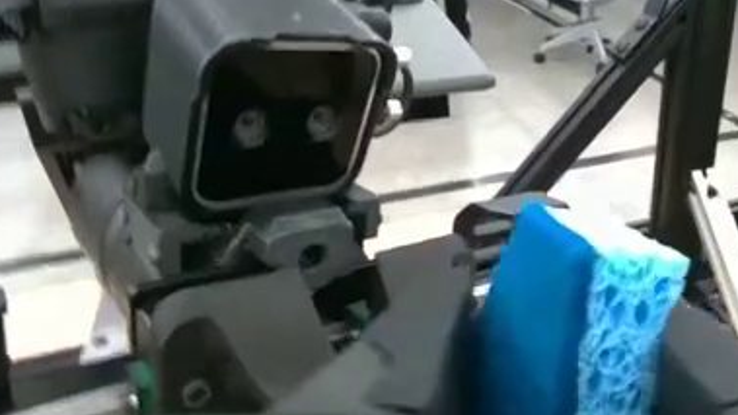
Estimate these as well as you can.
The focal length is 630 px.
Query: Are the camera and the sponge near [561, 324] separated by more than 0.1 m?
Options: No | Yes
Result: No
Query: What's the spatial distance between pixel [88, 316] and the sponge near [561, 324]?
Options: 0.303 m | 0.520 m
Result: 0.520 m
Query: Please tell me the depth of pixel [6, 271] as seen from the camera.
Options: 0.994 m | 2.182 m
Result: 2.182 m
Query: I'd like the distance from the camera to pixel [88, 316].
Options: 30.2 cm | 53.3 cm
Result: 53.3 cm
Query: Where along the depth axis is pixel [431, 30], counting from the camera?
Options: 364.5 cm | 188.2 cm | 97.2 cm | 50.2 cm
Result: 97.2 cm
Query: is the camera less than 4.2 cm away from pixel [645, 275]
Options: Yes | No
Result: No
